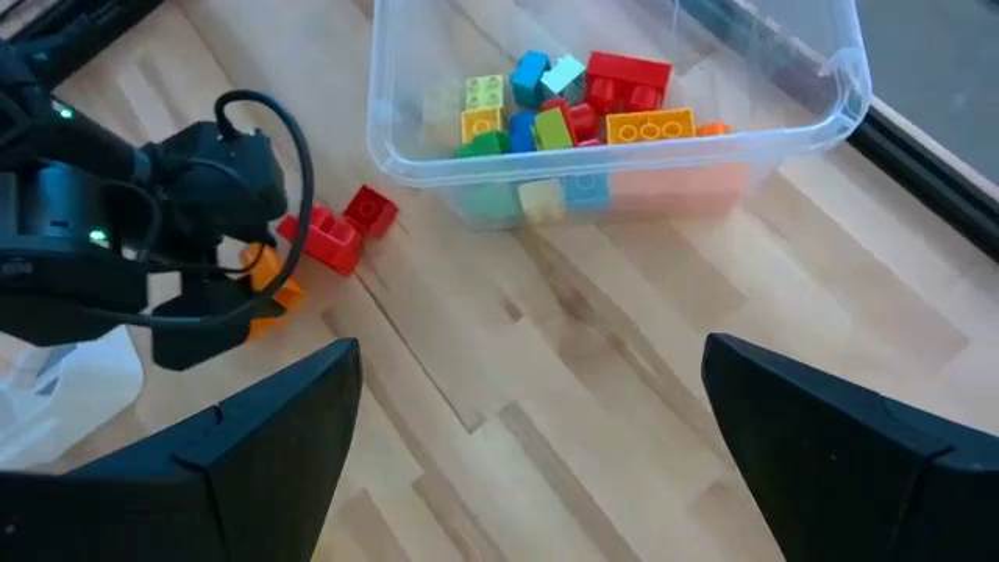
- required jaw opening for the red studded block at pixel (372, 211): 3.9 cm
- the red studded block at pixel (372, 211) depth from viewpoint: 41.5 cm
